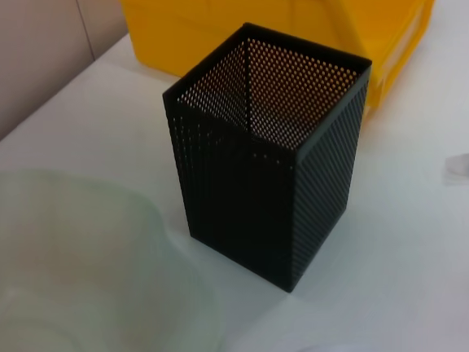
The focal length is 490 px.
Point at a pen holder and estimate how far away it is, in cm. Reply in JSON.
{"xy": [271, 165], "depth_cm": 20.9}
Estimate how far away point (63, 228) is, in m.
0.280
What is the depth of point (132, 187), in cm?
33.6
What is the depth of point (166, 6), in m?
0.358
